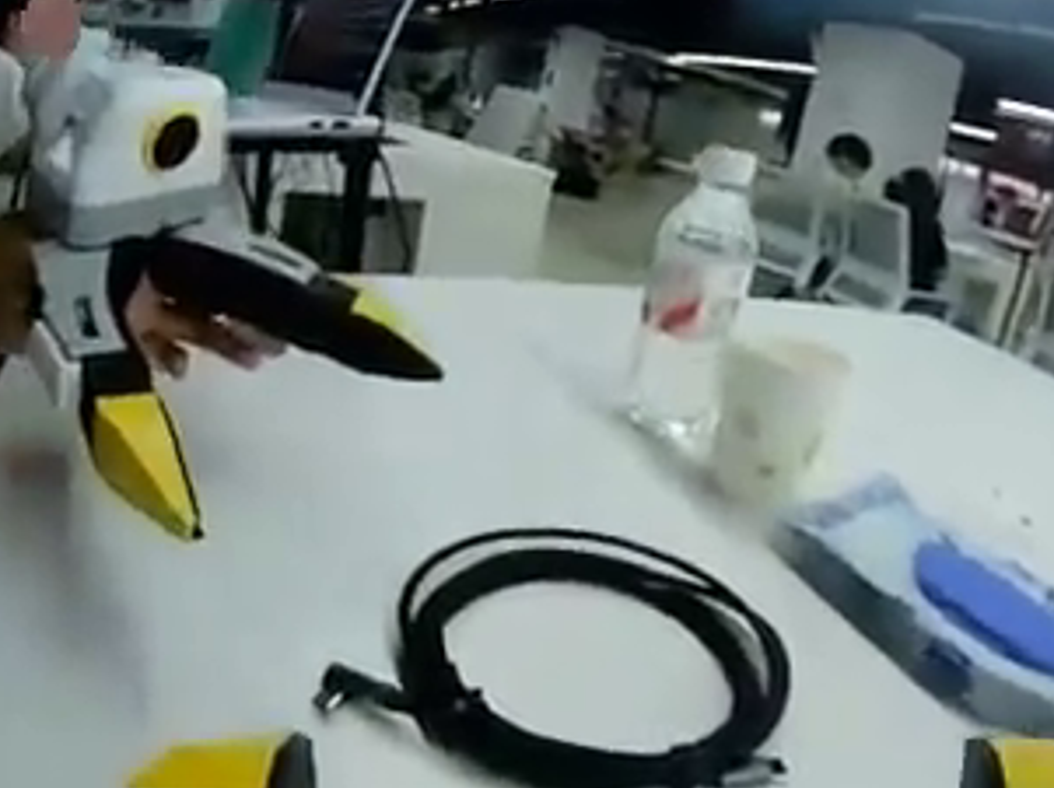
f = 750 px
What's the depth of the bottle in this frame?
Answer:
about 41.5 centimeters
What's the physical length of the white paper cup?
Answer:
about 9.3 centimeters
What width must the gripper clear to close on the white paper cup?
Answer:
about 5.6 centimeters
What's the z-distance of the white paper cup from the camera?
Answer:
about 35.9 centimeters
